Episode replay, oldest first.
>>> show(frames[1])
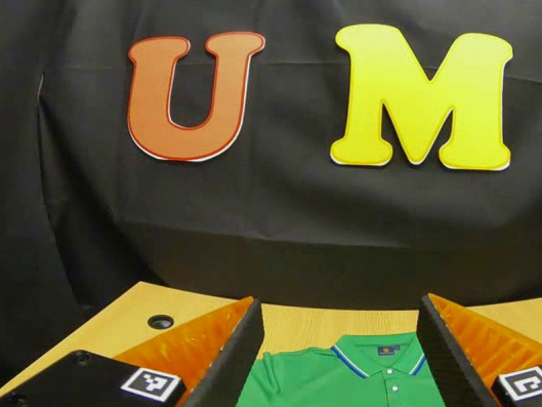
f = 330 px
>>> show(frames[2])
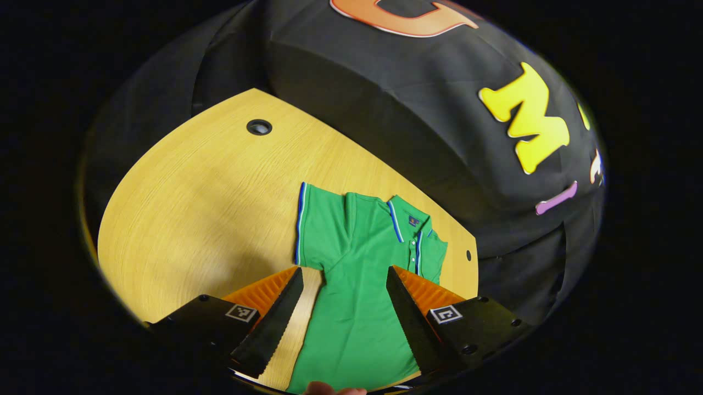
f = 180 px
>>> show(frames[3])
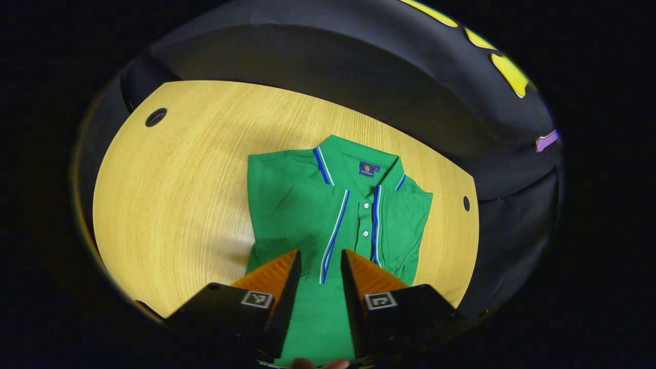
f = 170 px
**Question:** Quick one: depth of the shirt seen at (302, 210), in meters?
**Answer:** 0.202 metres

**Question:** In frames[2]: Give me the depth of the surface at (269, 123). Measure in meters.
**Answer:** 0.310 metres

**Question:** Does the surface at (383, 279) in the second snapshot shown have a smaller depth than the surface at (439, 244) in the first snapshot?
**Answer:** yep

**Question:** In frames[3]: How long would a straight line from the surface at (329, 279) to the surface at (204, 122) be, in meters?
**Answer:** 0.325 metres

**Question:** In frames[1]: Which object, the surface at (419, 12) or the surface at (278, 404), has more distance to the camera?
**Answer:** the surface at (419, 12)

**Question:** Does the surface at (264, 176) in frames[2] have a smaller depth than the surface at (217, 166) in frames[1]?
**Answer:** yep

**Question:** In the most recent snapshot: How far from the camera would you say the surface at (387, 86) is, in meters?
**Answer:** 0.224 metres

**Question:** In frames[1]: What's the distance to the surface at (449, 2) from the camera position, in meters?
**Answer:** 0.448 metres

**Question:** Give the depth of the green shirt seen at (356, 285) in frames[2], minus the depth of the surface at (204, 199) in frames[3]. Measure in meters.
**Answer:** 0.085 metres

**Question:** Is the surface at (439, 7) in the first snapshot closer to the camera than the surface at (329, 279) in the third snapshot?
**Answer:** nope

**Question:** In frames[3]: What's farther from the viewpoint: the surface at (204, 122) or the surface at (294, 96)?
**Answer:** the surface at (294, 96)

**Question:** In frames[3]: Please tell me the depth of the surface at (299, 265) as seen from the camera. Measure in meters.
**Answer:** 0.134 metres

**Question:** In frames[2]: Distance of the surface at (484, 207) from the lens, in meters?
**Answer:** 0.507 metres

